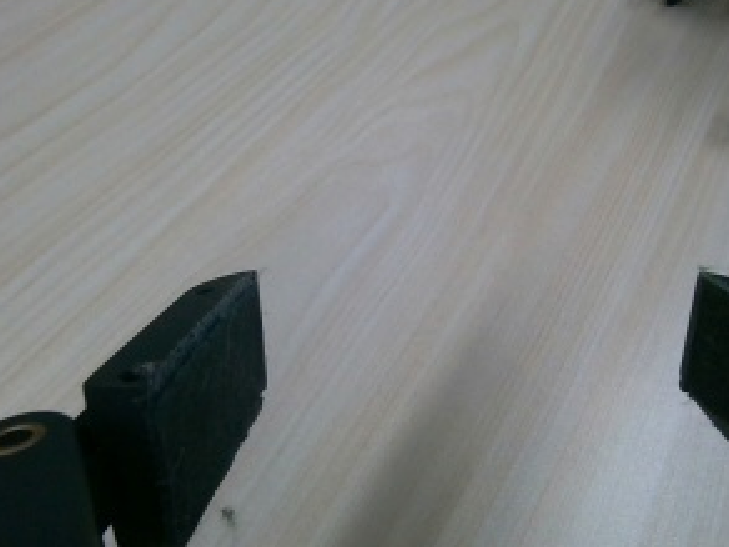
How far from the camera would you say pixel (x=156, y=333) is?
76 millimetres
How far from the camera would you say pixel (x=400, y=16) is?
259 millimetres
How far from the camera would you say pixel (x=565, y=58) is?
246 millimetres
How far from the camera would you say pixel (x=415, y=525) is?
152 millimetres
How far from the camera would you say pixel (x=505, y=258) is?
193 millimetres
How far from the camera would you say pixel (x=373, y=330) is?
181 millimetres
